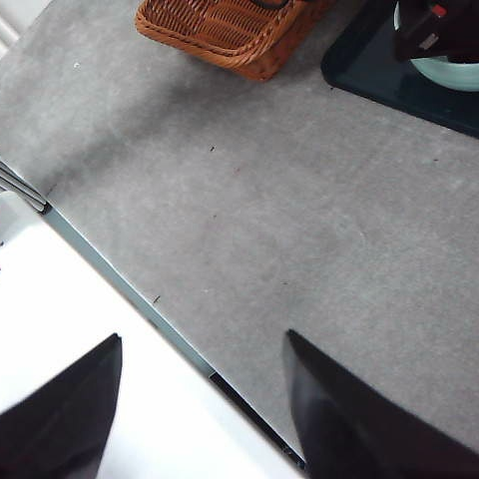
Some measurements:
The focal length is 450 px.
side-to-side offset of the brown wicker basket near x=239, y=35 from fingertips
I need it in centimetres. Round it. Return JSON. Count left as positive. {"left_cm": -4}
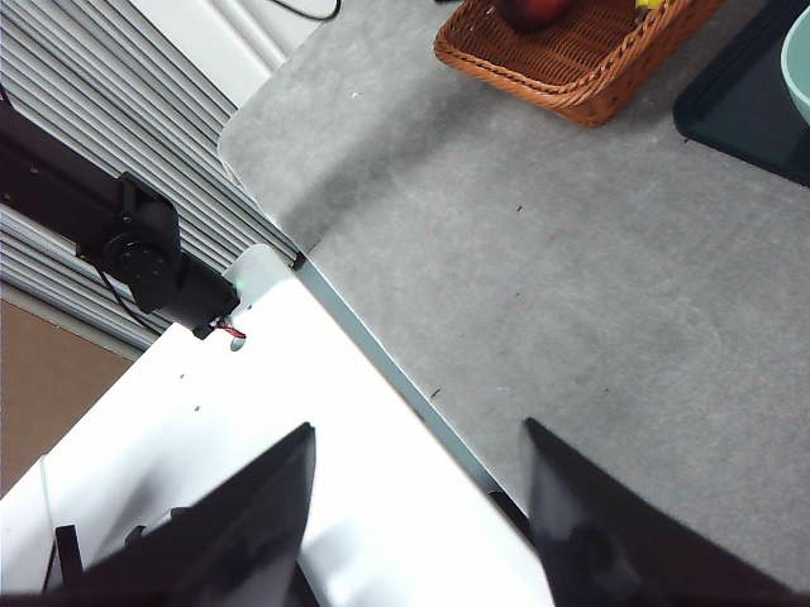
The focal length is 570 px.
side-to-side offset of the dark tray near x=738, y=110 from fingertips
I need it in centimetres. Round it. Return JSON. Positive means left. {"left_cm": -22}
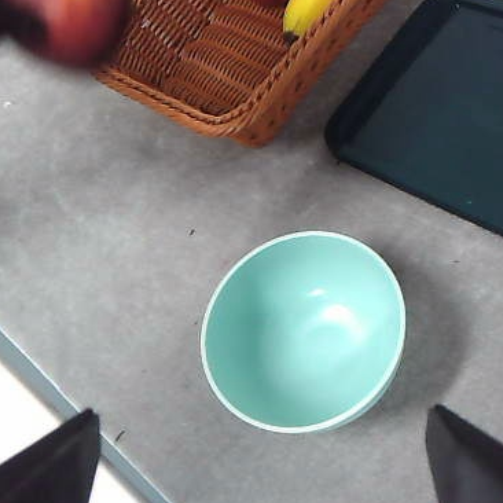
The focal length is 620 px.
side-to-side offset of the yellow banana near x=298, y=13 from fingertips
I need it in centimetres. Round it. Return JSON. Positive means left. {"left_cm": -3}
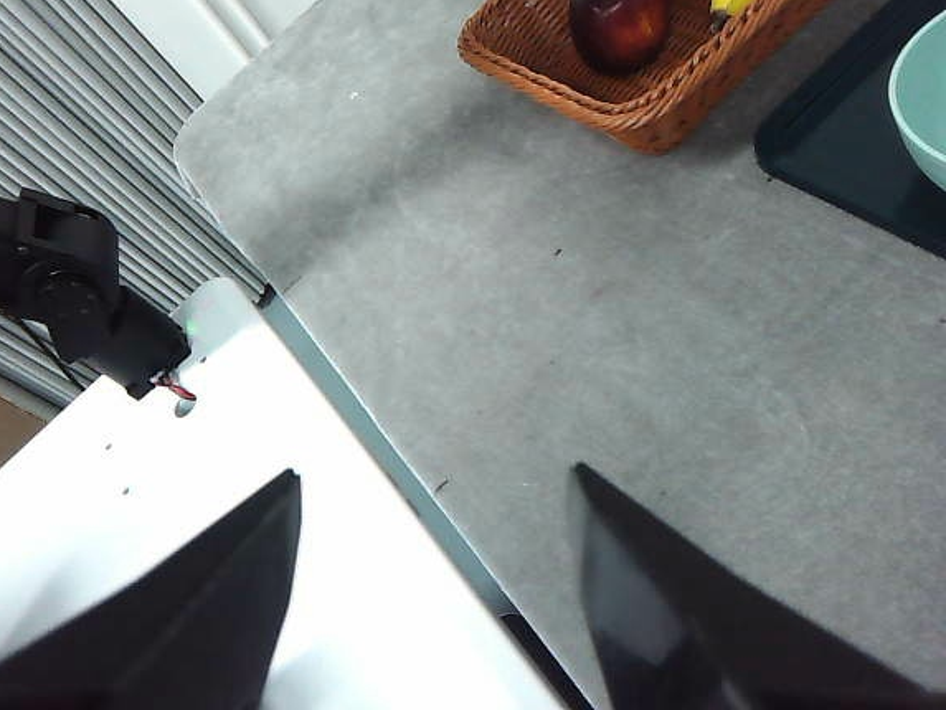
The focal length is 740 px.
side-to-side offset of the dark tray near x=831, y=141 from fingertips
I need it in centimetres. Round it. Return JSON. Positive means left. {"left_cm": -21}
